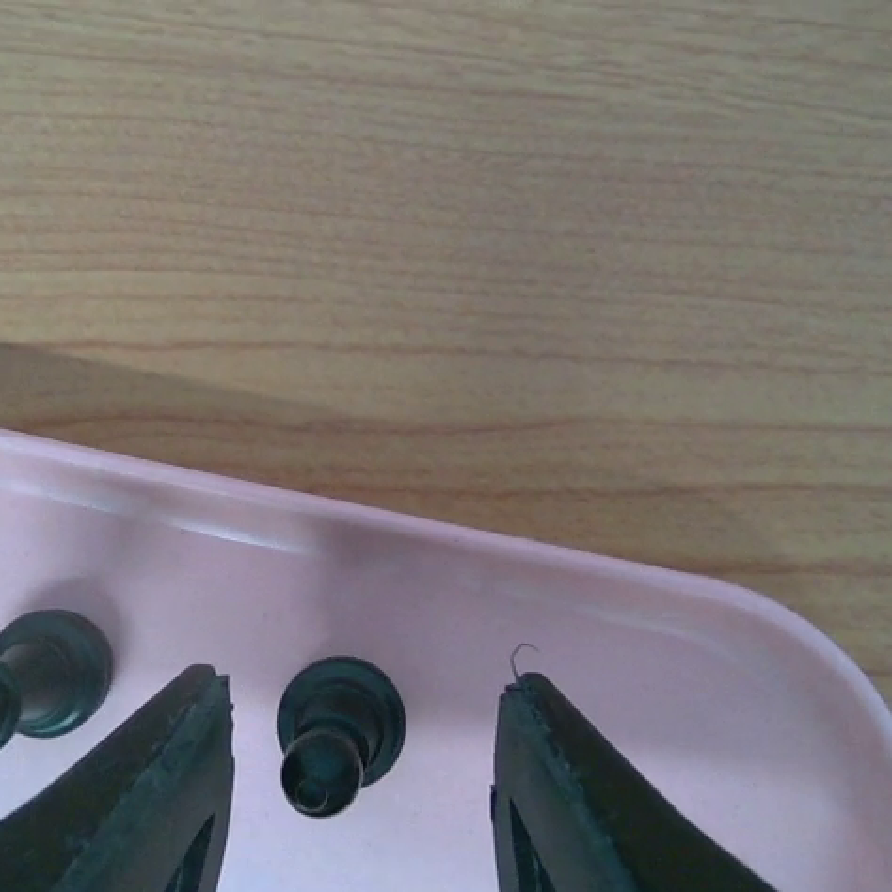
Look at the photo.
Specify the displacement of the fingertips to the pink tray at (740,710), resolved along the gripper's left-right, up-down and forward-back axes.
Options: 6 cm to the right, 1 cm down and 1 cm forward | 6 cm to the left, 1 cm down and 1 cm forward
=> 6 cm to the right, 1 cm down and 1 cm forward
